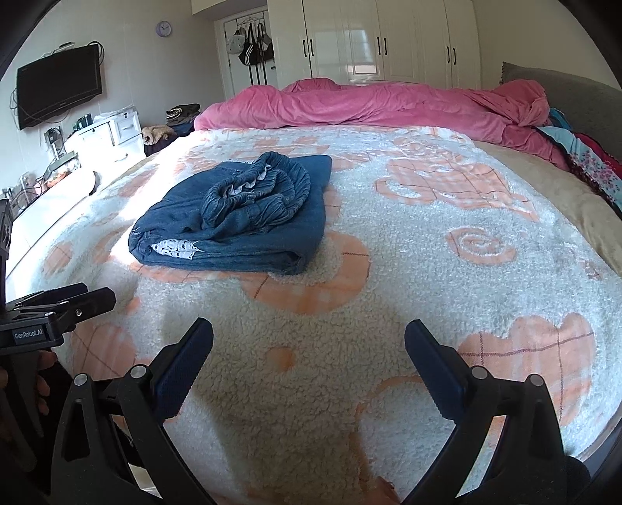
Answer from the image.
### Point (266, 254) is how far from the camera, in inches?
The camera is 6.9 in from point (266, 254).

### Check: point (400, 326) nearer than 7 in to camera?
Yes

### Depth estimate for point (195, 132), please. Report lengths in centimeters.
That's 68.1 cm.

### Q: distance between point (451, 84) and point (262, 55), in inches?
Approximately 95.1 in.

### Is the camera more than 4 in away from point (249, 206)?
Yes

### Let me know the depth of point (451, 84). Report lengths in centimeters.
The camera is 177.8 cm from point (451, 84).

